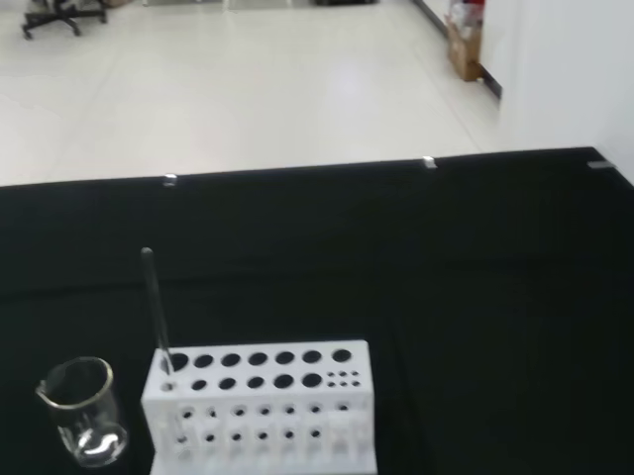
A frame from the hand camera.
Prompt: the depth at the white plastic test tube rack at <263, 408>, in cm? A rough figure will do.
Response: Approximately 65 centimetres.

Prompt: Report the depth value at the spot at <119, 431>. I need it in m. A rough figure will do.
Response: Somewhere near 0.64 metres.

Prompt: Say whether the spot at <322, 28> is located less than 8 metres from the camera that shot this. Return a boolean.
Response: True

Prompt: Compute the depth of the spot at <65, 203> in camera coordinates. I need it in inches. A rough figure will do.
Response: I'd say 43 inches.

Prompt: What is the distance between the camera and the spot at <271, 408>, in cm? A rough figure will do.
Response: Its depth is about 64 centimetres.

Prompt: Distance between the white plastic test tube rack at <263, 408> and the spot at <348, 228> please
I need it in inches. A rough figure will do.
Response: Approximately 17 inches.

